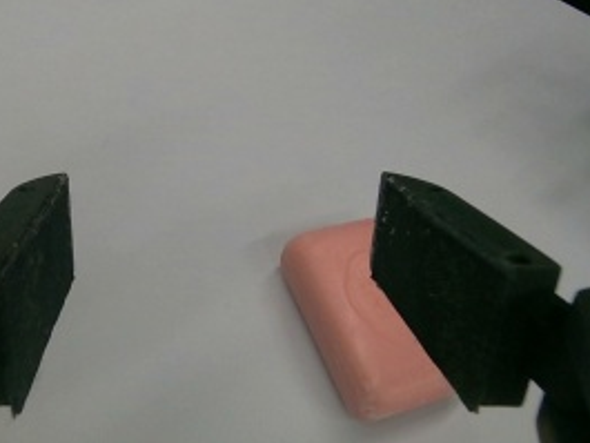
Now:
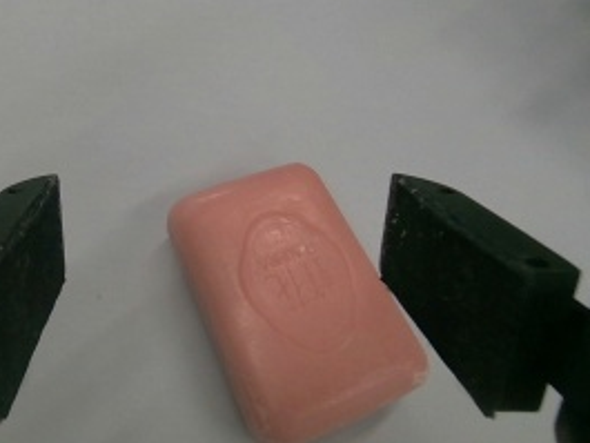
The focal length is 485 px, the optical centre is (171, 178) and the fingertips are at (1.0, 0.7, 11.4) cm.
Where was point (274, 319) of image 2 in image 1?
[372, 322]
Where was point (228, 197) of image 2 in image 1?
[334, 235]
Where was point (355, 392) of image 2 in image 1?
[433, 378]
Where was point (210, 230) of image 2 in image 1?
[320, 258]
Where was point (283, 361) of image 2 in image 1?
[381, 351]
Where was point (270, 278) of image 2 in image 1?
[367, 294]
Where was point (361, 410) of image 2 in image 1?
[437, 393]
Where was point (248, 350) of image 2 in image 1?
[354, 342]
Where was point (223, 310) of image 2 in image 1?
[332, 313]
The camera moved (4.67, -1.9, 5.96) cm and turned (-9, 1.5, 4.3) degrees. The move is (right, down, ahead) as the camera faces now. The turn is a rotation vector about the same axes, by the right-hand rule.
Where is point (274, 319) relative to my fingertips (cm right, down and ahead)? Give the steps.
In image 1: (372, 322)
Lens distortion: small
With the camera's turn undone = (372, 322) rotated by (9, -1.5, -4.3) degrees = (358, 227)
Disparity in y = 227 − 319 = -92 px
Pixels from centre = 227 − 178 = 49 px
Depth = (focal length × move down − pixels from centre × move ahead) ÷ disparity = (485 × (-1.9) − 49 × 5.96) ÷ (-92) = (-921.5 − 292.04) ÷ (-92) = -1213.54 ÷ (-92) = 13.2 cm
Right of the camera = (x − centre x) × depth ÷ focal length = (274 − 171) × 13.2 ÷ 485 = 2.8 cm
Down from the camera = (y − centre y) × depth ÷ focal length = (319 − 178) × 13.2 ÷ 485 = 3.8 cm
From the fingertips = (right, down, depth) − fingertips = (2.8, 3.8, 13.2) − (1.0, 0.7, 11.4) = (1.8, 3.1, 1.8) cm
Would the fingertips close on that exact spot? no
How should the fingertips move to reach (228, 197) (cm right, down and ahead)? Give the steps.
In image 1: (334, 235)
Lens distortion: small
With the camera's turn undone = (334, 235) rotated by (9, -1.5, -4.3) degrees = (320, 147)
Disparity in x = 320 − 228 = 92 px
Pixels from centre = 320 − 171 = 149 px
Depth = (focal length × move right − pixels from centre × move ahead) ÷ disparity = (485 × 4.67 − 149 × 5.96) ÷ 92 = (2264.95 − 888.04) ÷ 92 = 1376.91 ÷ 92 = 15.0 cm
Right of the camera = (x − centre x) × depth ÷ focal length = (228 − 171) × 15.0 ÷ 485 = 1.8 cm
Down from the camera = (y − centre y) × depth ÷ focal length = (197 − 178) × 15.0 ÷ 485 = 0.6 cm
From the fingertips = (right, down, depth) − fingertips = (1.8, 0.6, 15.0) − (1.0, 0.7, 11.4) = (0.8, -0.1, 3.6) cm
Would the fingertips close on that exact spot? no
